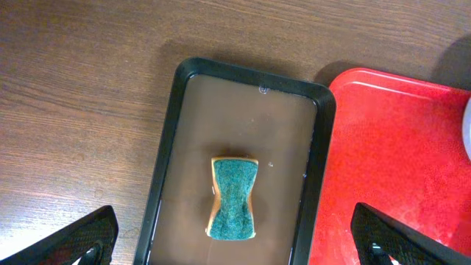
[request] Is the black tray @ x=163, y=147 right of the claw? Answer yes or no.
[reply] no
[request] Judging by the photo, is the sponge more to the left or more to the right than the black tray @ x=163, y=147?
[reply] right
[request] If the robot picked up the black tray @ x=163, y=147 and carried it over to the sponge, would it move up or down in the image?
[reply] down
